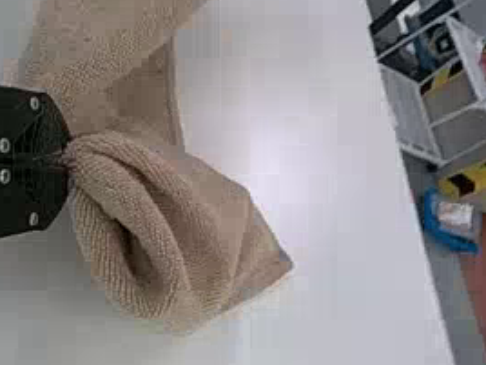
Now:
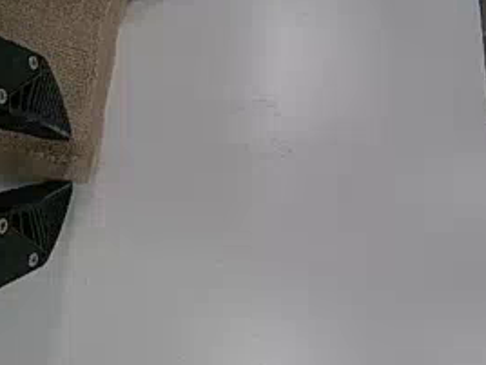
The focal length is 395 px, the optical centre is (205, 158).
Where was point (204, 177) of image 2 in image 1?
[100, 308]
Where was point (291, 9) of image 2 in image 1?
[197, 135]
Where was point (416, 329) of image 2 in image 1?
out of view
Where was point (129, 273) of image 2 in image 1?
out of view
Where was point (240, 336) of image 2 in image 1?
out of view
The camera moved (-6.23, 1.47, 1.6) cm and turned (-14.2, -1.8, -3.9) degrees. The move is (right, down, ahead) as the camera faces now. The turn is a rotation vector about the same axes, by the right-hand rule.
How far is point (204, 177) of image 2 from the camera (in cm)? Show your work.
Same point in image 1: (100, 308)
Lens distortion: small
Without the rotation = (100, 308) rotated by (14.2, 1.8, 3.9) degrees = (113, 197)
Parallax in x = 113 − 204 = -91 px
Pixels from centre = 113 − 205 = -92 px
Depth = (focal length × move right − pixels from centre × move ahead) / parallax = (395 × (-6.23) − (-92) × 1.6) / (-91) = (-2460.85 − (-147.2)) / (-91) = -2313.65 / (-91) = 25.4 cm
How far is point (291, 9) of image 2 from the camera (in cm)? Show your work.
Same point in image 1: (197, 135)
Lens distortion: small
Without the rotation = (197, 135) rotated by (14.2, 1.8, 3.9) degrees = (214, 33)
Parallax in x = 214 − 291 = -77 px
Pixels from centre = 214 − 205 = 9 px
Depth = (focal length × move right − pixels from centre × move ahead) / parallax = (395 × (-6.23) − 9 × 1.6) / (-77) = (-2460.85 − 14.4) / (-77) = -2475.25 / (-77) = 32.1 cm
